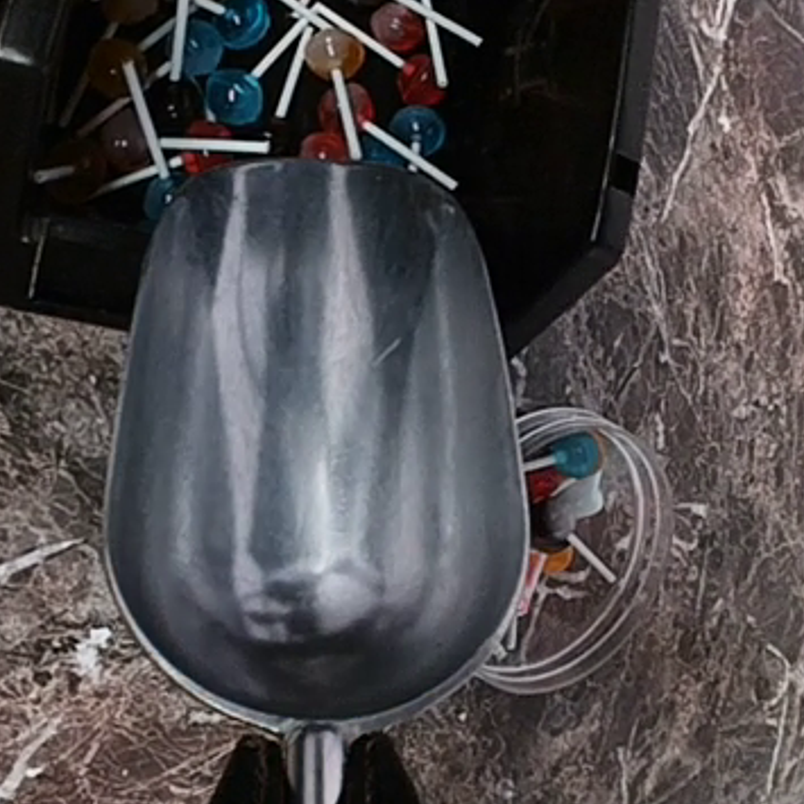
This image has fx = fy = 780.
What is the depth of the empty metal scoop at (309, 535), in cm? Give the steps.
Real span ≈ 5.6 cm
Edges: (107, 535), (526, 535)
Span in the image = 526 - 107 = 419 px
Depth = focal length * real span / span in the image = 780 * 5.6 / 419 = 10.4 cm
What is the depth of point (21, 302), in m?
0.152
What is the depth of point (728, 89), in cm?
29.0
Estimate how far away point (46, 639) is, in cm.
21.1
